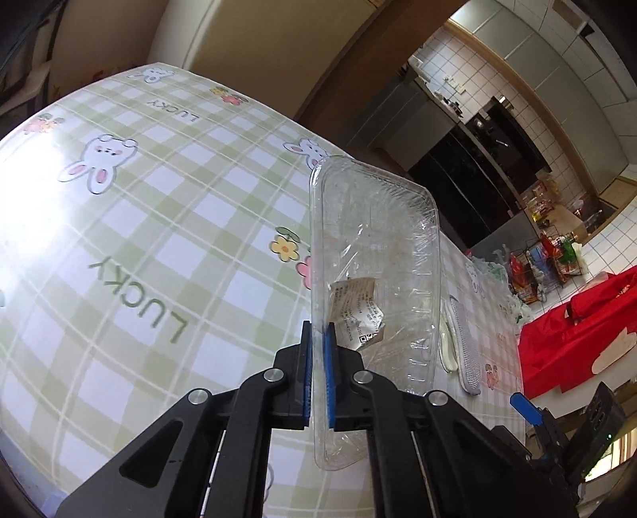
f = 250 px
Please tell me the depth of the surface at x=184, y=280 as seen from the camera.
Its depth is about 17.0 centimeters.
Give an estimate of the distance between the surface at x=389, y=244 and the surface at x=257, y=128.
roughly 30.5 centimeters
Would the surface at x=233, y=85 be more than 40 centimeters from the camera in this shot?
yep
camera to the surface at x=389, y=244 longer than camera to the surface at x=257, y=128?
nope
Tell me how far into the scene the surface at x=243, y=128 sits, measured from the camera.
Close to 31.5 centimeters.
